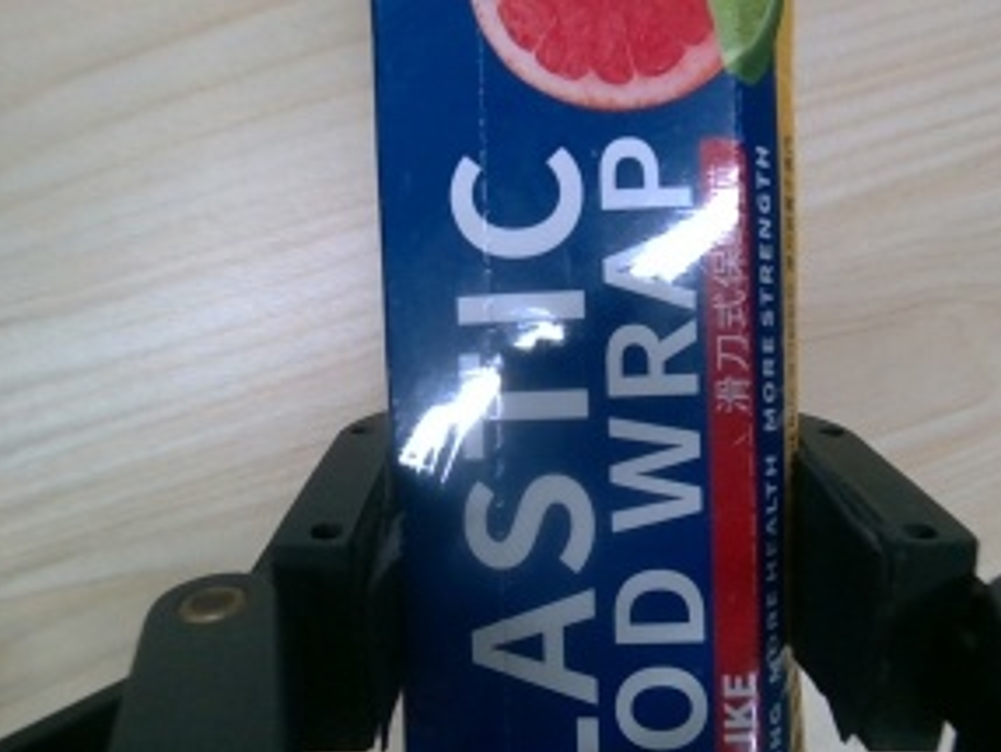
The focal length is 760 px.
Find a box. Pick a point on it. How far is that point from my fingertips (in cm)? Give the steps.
Where the fingertips would meet: pixel (583, 470), depth: about 11.4 cm
Box: pixel (586, 113), depth: about 8.4 cm
Forward = object depth - fingertip depth = 8.4 - 11.4 = -3.0 cm
Right of the fingertips: about -0.2 cm
Down from the fingertips: about -4.1 cm
Distance = sqrt(forward^2 + right^2 + down^2) = sqrt((-3.0)^2 + (-0.2)^2 + (-4.1)^2) = 5.1 cm
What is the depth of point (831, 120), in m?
0.183
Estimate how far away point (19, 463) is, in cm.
16.9
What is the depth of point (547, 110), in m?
0.084
